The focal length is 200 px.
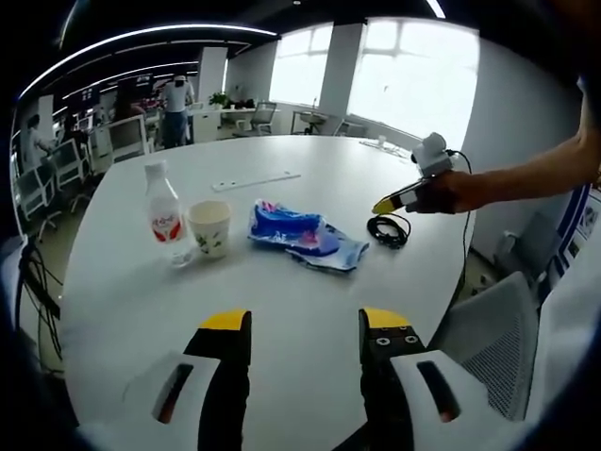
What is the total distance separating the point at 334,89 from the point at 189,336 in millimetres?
3393

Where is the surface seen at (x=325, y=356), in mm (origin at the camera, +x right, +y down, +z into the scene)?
(31, 162, 208)

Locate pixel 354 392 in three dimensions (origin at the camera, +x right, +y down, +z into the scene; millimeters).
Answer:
(62, 197, 168)

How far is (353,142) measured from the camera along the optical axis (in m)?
1.357

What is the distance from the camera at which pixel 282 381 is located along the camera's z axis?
6.89 inches

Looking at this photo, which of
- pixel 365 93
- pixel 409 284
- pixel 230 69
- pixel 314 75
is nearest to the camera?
pixel 409 284

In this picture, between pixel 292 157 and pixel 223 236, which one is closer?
pixel 223 236

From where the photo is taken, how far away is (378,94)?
2203mm

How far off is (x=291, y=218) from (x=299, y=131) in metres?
3.318

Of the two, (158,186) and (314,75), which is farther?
(314,75)

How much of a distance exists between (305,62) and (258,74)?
5.894 feet

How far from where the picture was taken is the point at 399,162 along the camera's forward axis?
1.127m

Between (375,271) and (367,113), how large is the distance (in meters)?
2.843

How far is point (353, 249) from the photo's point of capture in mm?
360

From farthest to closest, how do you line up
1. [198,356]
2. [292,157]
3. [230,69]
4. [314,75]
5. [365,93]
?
[230,69] > [314,75] > [365,93] > [292,157] > [198,356]

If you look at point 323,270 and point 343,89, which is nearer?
point 323,270

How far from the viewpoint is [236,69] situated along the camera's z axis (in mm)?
4757

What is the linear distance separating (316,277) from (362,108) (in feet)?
9.703

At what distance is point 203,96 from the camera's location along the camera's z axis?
176.55 inches

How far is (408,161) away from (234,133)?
104.20 inches

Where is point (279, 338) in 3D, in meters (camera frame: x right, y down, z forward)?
(-0.027, 0.142, 0.223)

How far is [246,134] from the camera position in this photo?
2.715 meters

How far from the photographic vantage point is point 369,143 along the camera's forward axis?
4.895ft
